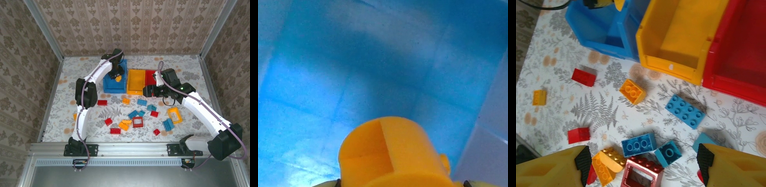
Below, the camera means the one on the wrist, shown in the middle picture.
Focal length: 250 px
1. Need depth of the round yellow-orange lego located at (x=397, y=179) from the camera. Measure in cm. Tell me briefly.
Estimated at 7.2 centimetres.
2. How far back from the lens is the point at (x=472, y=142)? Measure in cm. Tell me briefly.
15.5 centimetres.
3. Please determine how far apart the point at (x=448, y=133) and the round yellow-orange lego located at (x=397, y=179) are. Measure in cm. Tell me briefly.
Around 9.1 centimetres, point to point.
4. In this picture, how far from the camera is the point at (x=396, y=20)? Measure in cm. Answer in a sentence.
Its depth is about 14.2 centimetres.
